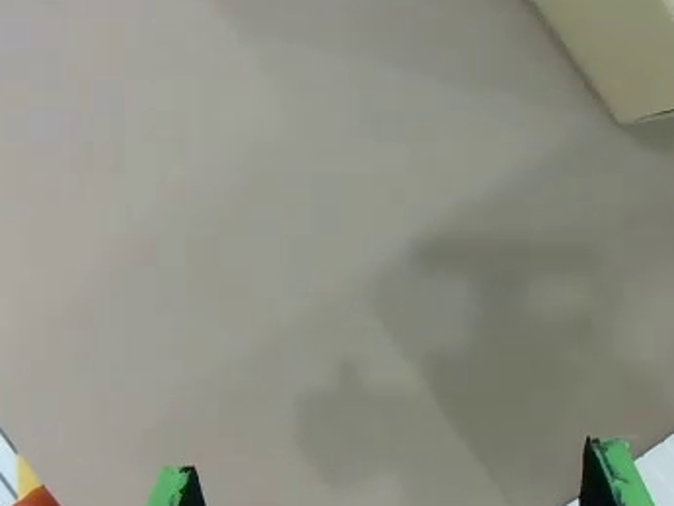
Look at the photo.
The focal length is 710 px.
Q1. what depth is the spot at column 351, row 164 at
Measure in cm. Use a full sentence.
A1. Along the camera's viewing axis, the spot at column 351, row 164 is 32.3 cm out.

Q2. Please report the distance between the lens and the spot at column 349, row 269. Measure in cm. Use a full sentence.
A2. From the lens, the spot at column 349, row 269 is about 32.7 cm away.

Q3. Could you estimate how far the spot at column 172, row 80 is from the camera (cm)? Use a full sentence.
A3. The camera is separated from the spot at column 172, row 80 by 34.3 cm.

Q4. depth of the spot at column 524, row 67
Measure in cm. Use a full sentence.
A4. The spot at column 524, row 67 appears at a camera distance of 30.1 cm.

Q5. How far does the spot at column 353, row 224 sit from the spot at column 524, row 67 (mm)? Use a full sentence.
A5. The vector from the spot at column 524, row 67 to the spot at column 353, row 224 has a length of 105 mm.

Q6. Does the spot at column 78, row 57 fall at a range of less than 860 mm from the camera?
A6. Yes

